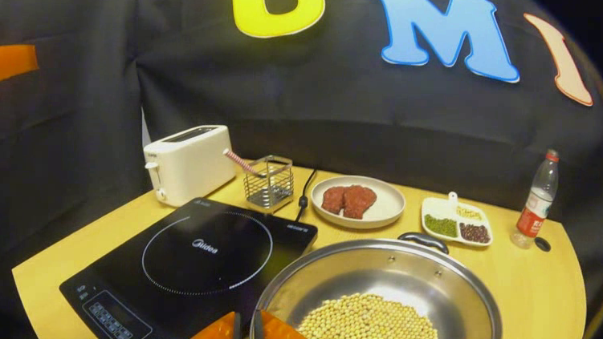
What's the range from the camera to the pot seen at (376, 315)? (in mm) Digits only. 258
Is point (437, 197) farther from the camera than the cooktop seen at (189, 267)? yes
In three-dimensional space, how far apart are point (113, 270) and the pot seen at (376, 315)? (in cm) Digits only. 36.0
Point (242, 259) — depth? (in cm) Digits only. 31.9
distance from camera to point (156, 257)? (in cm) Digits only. 30.1
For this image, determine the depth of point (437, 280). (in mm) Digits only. 275
